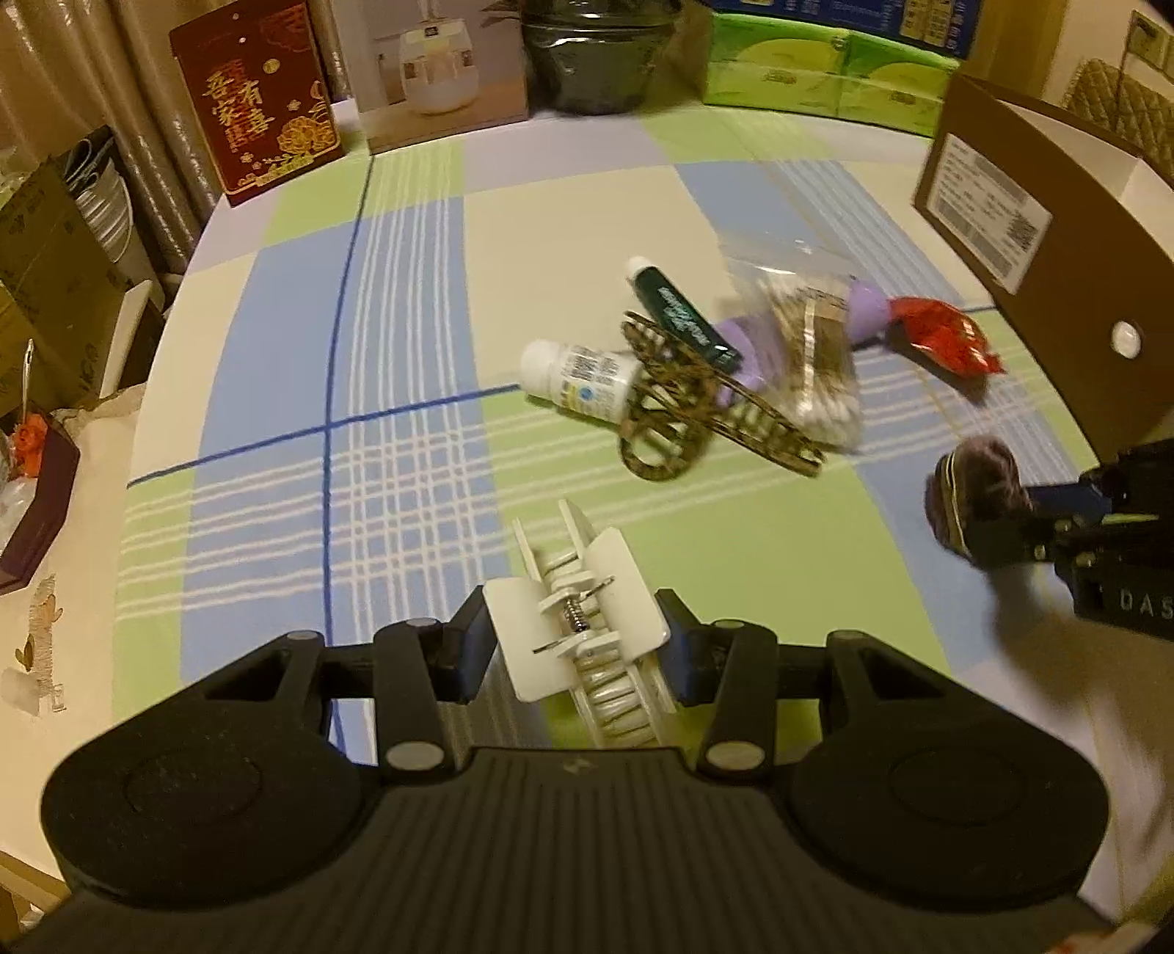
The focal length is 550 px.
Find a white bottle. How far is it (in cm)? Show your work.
Pixel: (581, 378)
Edges: (566, 411), (582, 347)
Span in pixels = √((582 - 566)² + (411 - 347)²) = 66 px
Actual span ≈ 2.5 cm
Depth = focal length × actual span / span in pixels = 550 × 2.5 / 66 = 20.8 cm
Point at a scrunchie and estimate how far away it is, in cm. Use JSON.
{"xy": [975, 506], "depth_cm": 16.5}
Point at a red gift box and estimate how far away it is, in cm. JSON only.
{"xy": [258, 104], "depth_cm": 27.4}
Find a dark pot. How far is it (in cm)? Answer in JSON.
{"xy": [587, 58], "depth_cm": 31.3}
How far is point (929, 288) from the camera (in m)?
0.260
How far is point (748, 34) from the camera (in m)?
0.317
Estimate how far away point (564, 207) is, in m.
0.297
